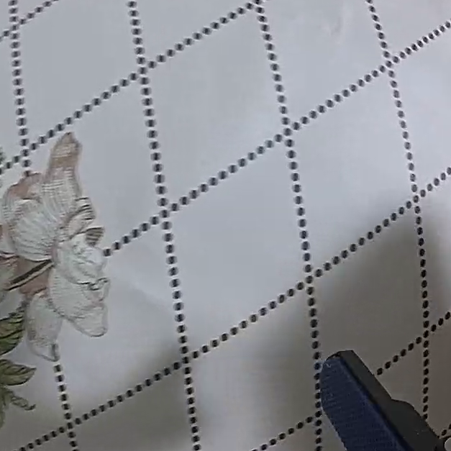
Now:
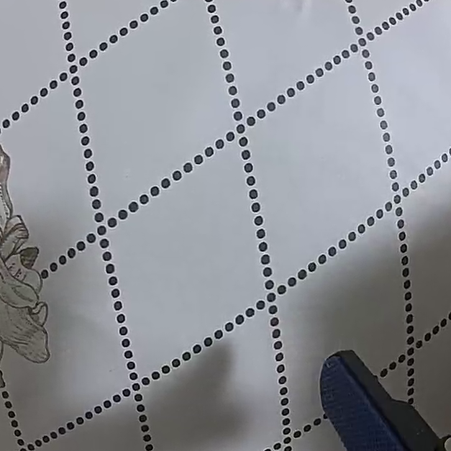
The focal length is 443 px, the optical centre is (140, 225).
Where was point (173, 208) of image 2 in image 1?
[228, 198]
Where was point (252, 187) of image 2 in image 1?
[295, 182]
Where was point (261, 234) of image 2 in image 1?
[302, 223]
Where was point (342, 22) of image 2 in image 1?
[372, 46]
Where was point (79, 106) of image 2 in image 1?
[147, 103]
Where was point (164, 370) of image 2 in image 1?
[213, 344]
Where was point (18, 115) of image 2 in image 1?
[90, 107]
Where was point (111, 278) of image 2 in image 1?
[170, 257]
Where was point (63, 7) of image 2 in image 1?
[134, 15]
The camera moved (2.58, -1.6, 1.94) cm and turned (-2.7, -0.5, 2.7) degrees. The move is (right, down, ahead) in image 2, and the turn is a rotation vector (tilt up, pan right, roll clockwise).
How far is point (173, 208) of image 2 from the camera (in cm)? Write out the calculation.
Same point in image 1: (228, 198)
Lens distortion: small
Corrected for the turn = (228, 198) rotated by (2.7, 0.5, -2.7) degrees = (231, 173)
Shift in x = 231 - 173 = 58 px
Pixels from centre = 231 - 140 = 91 px
Depth = (focal length × move right - pixels from centre × move ahead) / shift = (443 × 2.58 - 91 × 1.94) / 58 = (1142.94 - 176.54) / 58 = 966.4 / 58 = 16.7 cm
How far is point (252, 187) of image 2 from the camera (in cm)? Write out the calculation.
Same point in image 1: (295, 182)
Lens distortion: too large to triangulate
Estimated depth ≈ 16.2 cm
